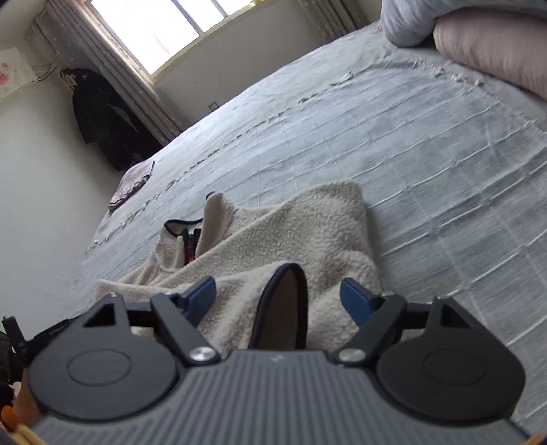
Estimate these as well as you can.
Q1. Point to any jacket.
A1. (307, 233)

Q2. How far away does the spot at pixel (150, 126) sit from the point where this was shot? Roughly is fine. Don't use digits.
A2. Two hundred centimetres.

Q3. Point to the dark garment.
A3. (105, 126)

Q4. Quick one: depth of the spot at pixel (188, 39)? Roughly is fine. Don't use digits.
A4. One hundred seventy-seven centimetres.

Q5. Looking at this photo, what's the depth of the bedspread @ (444, 154)? Roughly is fine. Don't use digits.
A5. Twenty-six centimetres.

